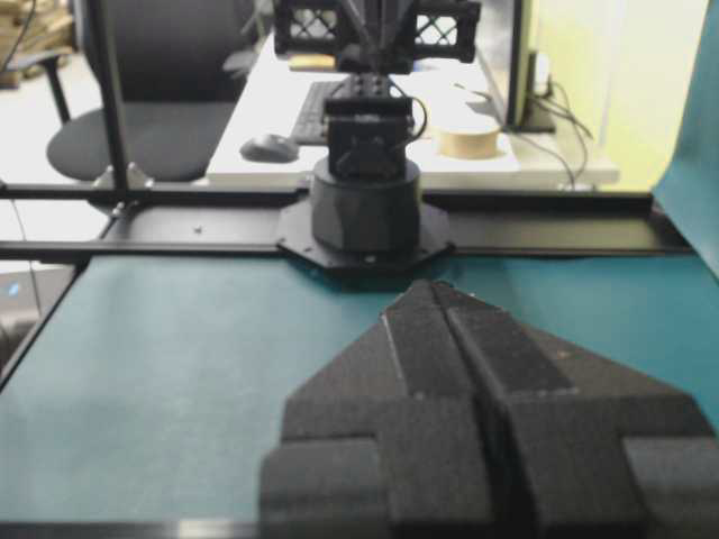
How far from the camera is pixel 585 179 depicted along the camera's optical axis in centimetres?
89.4

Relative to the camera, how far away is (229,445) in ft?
1.36

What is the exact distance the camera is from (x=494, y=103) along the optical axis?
1.09 meters

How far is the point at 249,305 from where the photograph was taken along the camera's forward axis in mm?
540

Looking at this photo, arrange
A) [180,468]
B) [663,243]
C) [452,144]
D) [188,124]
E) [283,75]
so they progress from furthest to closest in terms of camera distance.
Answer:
[188,124]
[283,75]
[452,144]
[663,243]
[180,468]

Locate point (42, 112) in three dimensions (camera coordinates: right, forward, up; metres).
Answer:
(-1.520, 3.566, 0.828)

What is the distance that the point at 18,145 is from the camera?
3195 millimetres

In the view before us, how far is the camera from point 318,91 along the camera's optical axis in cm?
115.9

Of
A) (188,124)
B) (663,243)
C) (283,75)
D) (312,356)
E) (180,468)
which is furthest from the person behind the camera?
(188,124)

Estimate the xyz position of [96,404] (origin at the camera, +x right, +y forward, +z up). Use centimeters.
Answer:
(-15.7, 44.6, -7.5)

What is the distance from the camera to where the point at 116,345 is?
1.635 feet

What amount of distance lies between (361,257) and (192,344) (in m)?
0.14

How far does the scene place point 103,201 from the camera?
71.7cm

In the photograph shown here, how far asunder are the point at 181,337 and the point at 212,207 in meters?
0.22

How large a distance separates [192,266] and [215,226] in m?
0.09

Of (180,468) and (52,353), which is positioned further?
(52,353)

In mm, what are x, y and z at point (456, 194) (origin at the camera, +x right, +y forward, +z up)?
(96, 678, 81)

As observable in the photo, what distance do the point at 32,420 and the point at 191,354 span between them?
4.15 inches

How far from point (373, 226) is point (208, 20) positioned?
147.4cm

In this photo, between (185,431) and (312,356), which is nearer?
(185,431)

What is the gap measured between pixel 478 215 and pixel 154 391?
0.34 m

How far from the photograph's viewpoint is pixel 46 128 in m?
3.38

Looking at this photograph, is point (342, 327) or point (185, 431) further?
point (342, 327)
